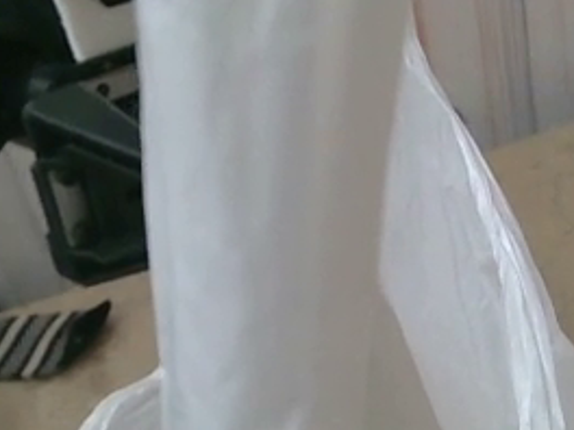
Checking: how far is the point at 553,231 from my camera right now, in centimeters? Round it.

70 cm

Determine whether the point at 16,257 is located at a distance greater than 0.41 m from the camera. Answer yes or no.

Yes

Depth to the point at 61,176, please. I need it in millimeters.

273 mm

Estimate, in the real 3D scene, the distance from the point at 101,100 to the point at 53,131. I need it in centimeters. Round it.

2 cm

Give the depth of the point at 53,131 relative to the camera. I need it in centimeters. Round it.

26 cm

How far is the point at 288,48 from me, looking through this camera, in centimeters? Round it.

8 cm

